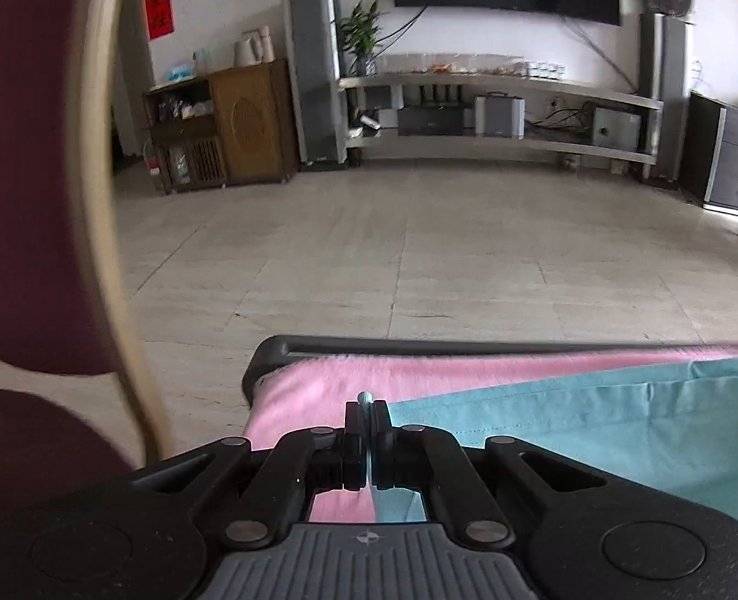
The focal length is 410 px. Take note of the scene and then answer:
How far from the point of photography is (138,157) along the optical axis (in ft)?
9.34

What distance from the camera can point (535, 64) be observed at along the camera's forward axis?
1.68 meters

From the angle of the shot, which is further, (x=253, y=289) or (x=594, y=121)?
(x=594, y=121)

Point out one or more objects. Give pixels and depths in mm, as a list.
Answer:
- thin teal garment (615, 421): 298 mm
- pink towel (311, 388): 368 mm

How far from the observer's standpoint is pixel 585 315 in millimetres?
972

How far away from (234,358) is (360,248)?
1.899ft

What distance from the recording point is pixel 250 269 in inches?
51.63

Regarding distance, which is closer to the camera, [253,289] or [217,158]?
[253,289]

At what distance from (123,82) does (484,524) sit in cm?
343.0

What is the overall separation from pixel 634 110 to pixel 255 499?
234.1cm

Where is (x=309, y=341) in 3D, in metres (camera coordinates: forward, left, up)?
(0.428, 0.062, -0.043)

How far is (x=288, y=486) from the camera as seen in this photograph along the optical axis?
0.241 feet

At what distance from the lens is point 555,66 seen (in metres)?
1.67

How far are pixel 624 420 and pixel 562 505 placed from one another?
12.14 inches

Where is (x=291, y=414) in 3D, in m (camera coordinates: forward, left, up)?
(0.347, 0.068, -0.099)

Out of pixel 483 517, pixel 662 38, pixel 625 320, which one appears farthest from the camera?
pixel 662 38

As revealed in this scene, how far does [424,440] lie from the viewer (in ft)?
0.32

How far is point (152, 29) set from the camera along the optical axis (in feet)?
6.11
